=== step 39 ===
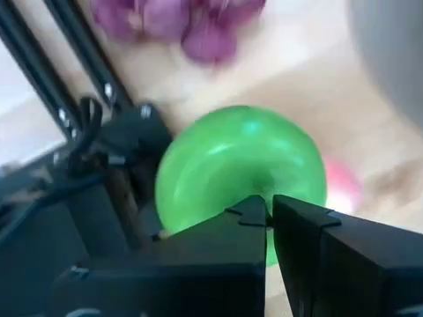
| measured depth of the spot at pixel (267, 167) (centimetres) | 12.3 |
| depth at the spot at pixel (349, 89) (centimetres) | 27.1 |
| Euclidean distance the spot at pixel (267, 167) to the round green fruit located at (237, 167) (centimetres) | 1.3 |
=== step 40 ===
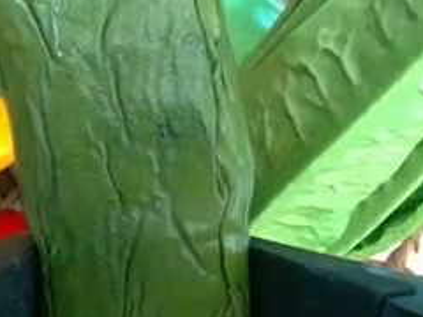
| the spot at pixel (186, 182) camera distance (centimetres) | 9.5 |
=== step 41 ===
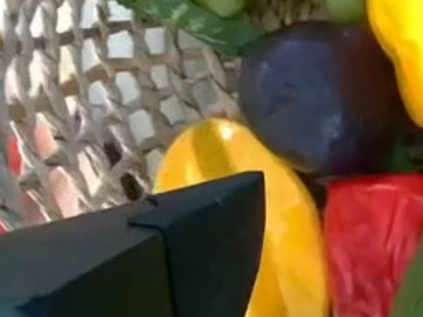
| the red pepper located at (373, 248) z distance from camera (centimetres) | 17.0 |
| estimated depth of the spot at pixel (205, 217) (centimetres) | 8.1 |
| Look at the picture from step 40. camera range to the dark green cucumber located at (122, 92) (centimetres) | 9.2 |
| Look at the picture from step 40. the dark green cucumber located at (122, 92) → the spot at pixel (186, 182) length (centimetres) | 1.8 |
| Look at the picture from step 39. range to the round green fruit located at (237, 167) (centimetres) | 12.4 |
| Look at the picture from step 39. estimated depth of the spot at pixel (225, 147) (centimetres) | 12.4 |
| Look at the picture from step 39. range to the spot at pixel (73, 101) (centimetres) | 29.7 |
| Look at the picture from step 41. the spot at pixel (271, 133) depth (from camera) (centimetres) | 18.8 |
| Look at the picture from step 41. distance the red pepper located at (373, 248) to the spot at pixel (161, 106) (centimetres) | 11.2 |
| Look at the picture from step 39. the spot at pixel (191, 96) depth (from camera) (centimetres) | 29.2 |
